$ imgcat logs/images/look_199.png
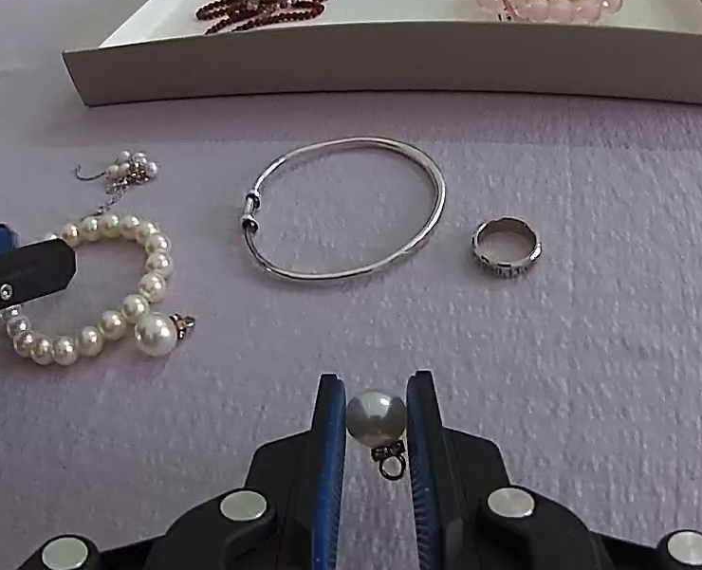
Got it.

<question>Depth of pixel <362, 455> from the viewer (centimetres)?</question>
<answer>14.6</answer>
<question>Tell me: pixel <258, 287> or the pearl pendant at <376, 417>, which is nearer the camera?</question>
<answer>pearl pendant at <376, 417></answer>
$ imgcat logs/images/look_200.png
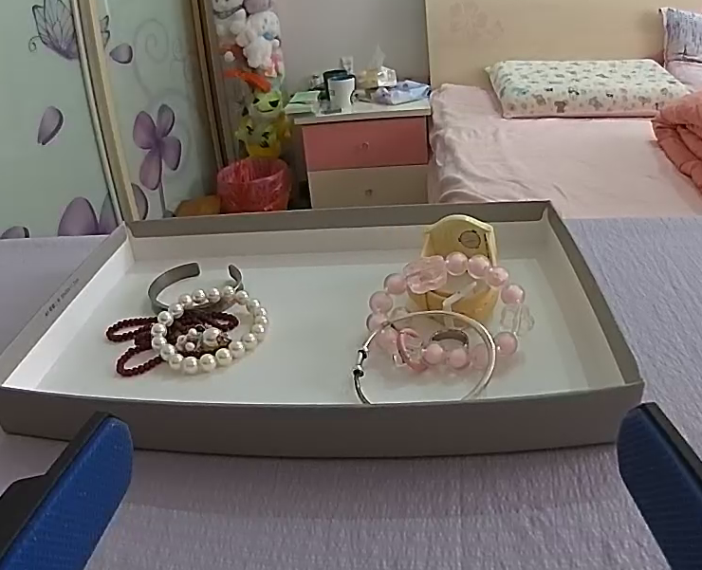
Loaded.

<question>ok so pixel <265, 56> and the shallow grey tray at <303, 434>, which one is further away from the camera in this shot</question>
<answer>pixel <265, 56></answer>
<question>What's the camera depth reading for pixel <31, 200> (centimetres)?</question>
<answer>120.3</answer>
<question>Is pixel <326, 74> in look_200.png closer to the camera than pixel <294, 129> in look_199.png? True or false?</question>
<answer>false</answer>
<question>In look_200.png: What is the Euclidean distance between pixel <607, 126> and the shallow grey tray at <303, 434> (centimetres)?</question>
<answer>167.4</answer>
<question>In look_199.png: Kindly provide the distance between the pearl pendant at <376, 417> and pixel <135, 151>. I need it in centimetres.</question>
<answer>18.6</answer>
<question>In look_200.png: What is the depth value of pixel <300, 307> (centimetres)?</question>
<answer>36.9</answer>
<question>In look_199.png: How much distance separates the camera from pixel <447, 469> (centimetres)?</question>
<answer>8.9</answer>
